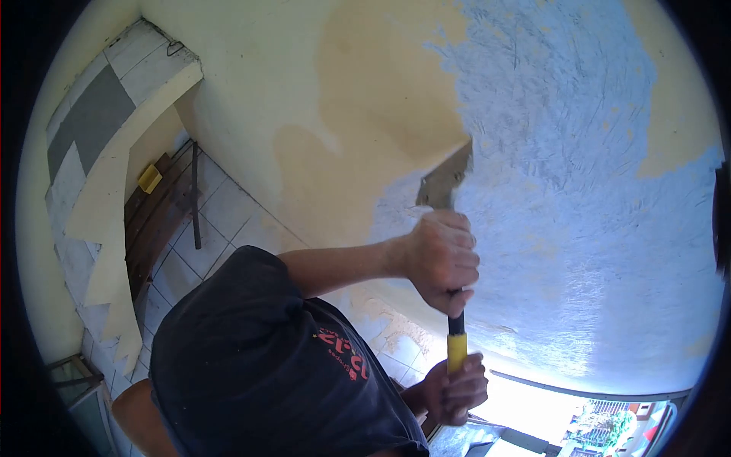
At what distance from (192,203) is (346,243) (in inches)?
42.48

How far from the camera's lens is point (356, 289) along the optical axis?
146.5 centimetres

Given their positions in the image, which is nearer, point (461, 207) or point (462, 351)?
point (462, 351)

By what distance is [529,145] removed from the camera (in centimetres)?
17.6

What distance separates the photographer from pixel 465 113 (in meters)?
0.195

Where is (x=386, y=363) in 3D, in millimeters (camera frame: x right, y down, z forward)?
(92, 1053, 1524)

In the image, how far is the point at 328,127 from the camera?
332 mm

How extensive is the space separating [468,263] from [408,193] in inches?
6.63

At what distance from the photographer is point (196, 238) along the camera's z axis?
1.061m

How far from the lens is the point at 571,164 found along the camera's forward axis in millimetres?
156

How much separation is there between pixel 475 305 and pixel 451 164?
49.7 centimetres

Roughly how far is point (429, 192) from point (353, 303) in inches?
52.75

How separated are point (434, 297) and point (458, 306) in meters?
0.029

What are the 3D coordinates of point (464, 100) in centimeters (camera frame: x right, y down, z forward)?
(8.3, -11.3, 18.5)

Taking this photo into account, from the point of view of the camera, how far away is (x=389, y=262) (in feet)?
0.921

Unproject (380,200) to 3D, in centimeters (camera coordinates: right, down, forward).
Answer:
(1.1, -4.1, 42.9)

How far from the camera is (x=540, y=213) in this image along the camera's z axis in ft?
0.740

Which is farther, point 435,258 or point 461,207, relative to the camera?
point 461,207

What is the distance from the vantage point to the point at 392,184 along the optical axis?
1.192ft

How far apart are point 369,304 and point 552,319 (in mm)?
1239
